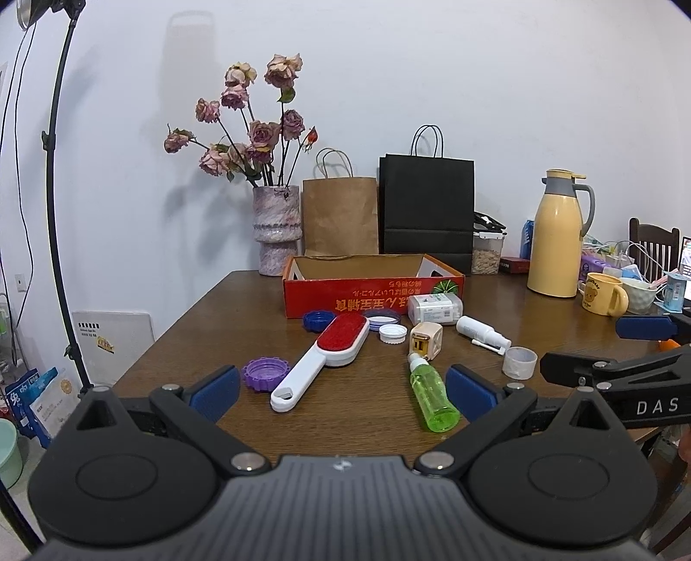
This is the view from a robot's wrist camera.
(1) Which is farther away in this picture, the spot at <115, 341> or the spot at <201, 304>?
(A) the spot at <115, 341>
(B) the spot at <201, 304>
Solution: (A) the spot at <115, 341>
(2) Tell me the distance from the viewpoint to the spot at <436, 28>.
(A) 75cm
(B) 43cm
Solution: (A) 75cm
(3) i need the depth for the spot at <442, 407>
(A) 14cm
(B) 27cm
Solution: (B) 27cm
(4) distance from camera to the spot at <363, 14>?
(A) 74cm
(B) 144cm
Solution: (A) 74cm
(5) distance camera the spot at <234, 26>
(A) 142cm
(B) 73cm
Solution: (B) 73cm
